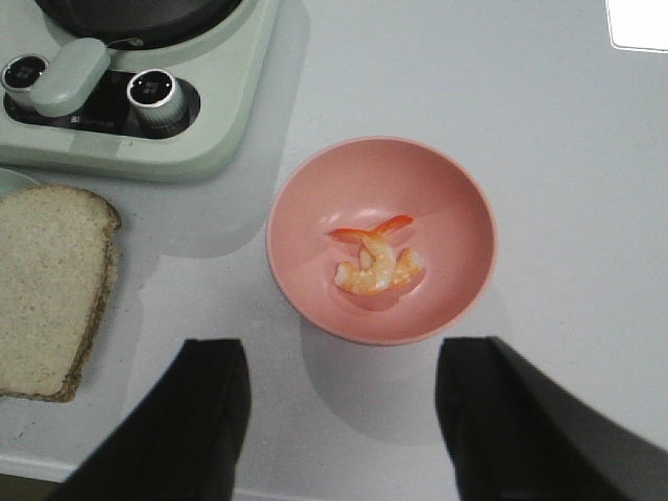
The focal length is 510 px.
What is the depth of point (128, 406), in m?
0.33
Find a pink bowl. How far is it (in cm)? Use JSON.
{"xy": [362, 182], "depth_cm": 34.9}
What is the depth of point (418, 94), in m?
0.42
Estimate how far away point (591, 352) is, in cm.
32.5
